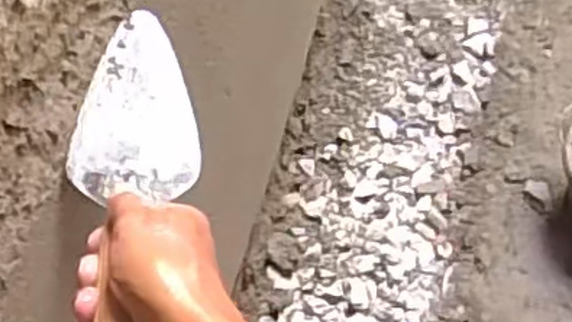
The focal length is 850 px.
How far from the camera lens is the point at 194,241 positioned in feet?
1.573

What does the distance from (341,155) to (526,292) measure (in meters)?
0.397

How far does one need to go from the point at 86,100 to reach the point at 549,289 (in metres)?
0.978

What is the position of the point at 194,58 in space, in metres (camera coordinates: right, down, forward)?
(-0.089, -0.100, 0.843)

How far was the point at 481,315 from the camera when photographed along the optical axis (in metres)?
1.335

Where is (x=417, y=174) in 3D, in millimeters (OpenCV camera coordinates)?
(232, 25, 1493)

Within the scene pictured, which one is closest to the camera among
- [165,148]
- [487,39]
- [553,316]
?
[165,148]

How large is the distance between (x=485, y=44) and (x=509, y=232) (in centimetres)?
38.8

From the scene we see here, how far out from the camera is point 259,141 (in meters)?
1.252

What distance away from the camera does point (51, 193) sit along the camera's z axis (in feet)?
1.967

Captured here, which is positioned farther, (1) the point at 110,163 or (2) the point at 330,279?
(2) the point at 330,279

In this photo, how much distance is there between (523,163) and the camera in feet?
4.873

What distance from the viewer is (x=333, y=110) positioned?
1.569 meters

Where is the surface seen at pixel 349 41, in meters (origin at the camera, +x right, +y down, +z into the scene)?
(0.124, -0.230, 1.655)

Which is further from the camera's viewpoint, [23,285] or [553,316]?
[553,316]

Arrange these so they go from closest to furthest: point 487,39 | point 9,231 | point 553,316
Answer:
point 9,231, point 553,316, point 487,39

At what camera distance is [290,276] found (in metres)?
1.405

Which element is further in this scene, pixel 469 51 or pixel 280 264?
pixel 469 51

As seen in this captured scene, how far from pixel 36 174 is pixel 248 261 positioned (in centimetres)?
82.3

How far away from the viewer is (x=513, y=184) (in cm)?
146.8

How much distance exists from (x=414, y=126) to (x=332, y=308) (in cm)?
38.8

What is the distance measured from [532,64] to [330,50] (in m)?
0.378

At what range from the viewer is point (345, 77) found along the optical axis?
161.7 centimetres
